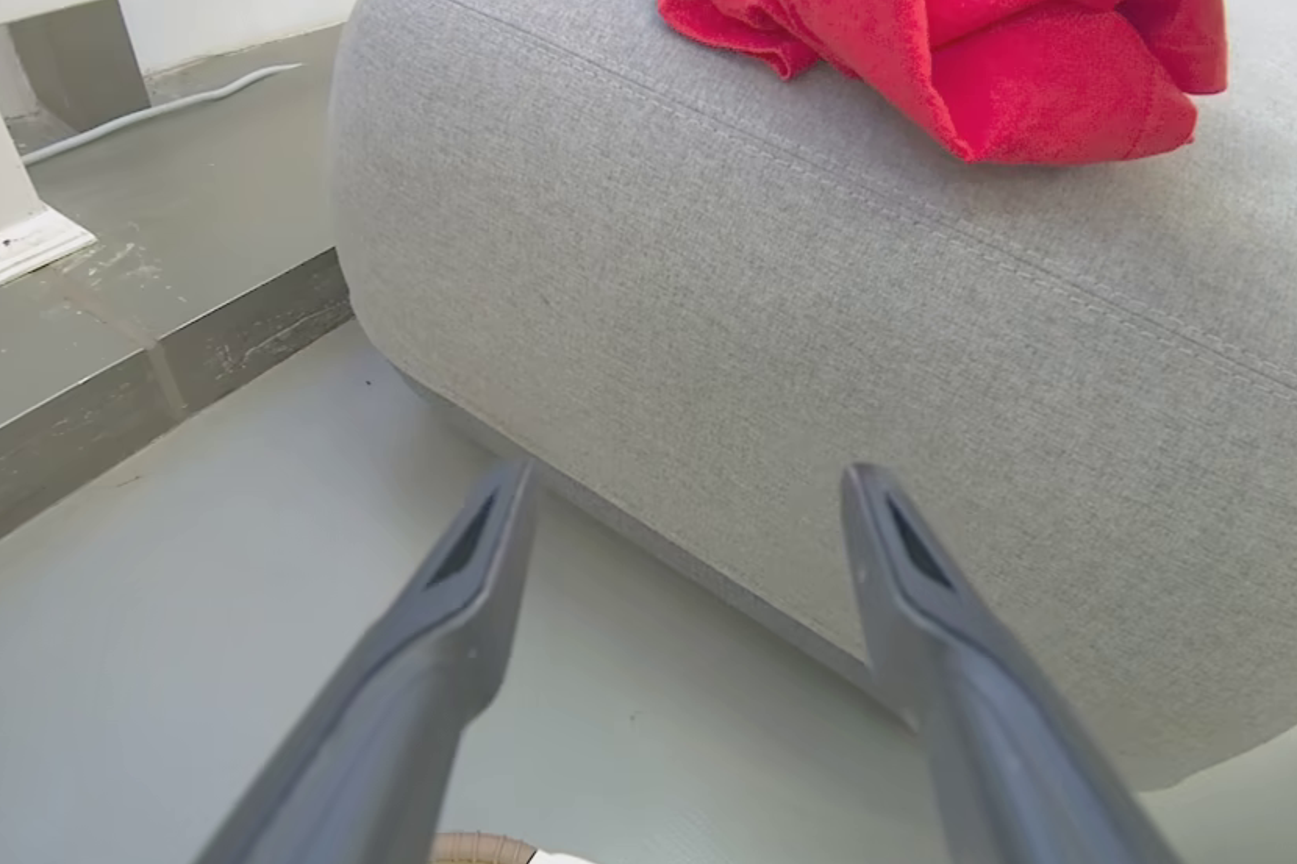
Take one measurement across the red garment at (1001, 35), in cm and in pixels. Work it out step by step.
True size ≈ 18.6 cm
Edges: (688, 35), (1224, 35)
Size in the image = 1224 − 688 = 536 px
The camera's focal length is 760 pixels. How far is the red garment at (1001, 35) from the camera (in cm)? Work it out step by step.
Depth = focal length × true size / size in the image = 760 × 18.6 / 536 = 26.4 cm
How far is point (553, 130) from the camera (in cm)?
32.1
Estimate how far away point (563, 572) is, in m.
0.513
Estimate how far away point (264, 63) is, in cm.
76.7
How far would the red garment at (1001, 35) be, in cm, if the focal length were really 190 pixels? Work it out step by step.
Depth = focal length × true size / size in the image = 190 × 18.6 / 536 = 6.6 cm
